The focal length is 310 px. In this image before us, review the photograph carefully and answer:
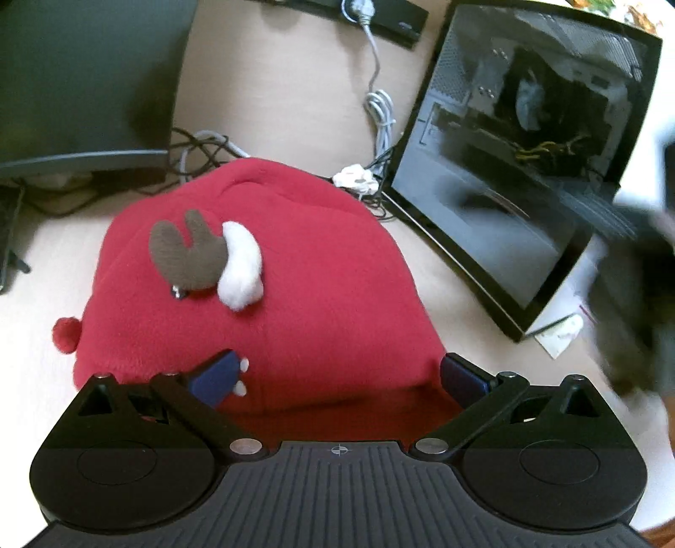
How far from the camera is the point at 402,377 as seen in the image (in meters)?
0.132

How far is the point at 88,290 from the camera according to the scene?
0.230 meters

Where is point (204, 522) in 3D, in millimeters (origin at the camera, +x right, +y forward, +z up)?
(-22, 35, -41)

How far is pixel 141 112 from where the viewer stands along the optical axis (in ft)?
0.716

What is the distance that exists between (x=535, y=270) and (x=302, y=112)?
40.9 cm

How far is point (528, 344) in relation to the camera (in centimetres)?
35.9

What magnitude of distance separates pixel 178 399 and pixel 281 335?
61 millimetres

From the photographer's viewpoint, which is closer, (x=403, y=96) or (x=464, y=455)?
(x=464, y=455)

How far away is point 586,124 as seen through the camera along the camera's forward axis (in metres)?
0.249

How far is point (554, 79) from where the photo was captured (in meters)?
0.268

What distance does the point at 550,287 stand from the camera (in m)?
0.318

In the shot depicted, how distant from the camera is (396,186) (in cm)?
54.5

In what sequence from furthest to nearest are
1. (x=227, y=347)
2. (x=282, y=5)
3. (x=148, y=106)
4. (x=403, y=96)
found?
(x=403, y=96) → (x=282, y=5) → (x=148, y=106) → (x=227, y=347)

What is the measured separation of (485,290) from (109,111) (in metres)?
0.489

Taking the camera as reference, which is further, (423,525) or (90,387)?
(90,387)

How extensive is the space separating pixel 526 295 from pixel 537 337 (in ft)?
0.245

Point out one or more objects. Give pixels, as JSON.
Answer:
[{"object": "red fleece garment", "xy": [295, 304]}, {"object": "tabletop", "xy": [55, 253]}, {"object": "monitor", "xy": [519, 160]}]

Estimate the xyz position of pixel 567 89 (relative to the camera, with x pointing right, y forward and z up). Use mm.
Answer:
(278, 257, 223)
